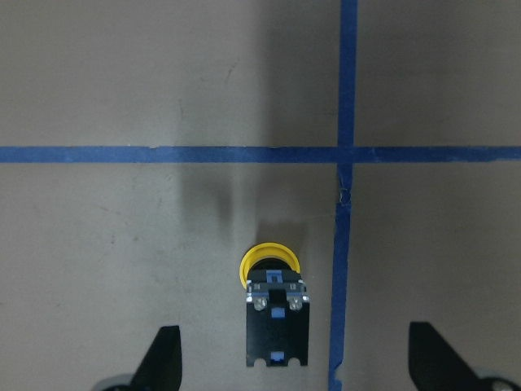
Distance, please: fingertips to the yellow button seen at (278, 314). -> Around 0.4 inches to the yellow button seen at (278, 314).
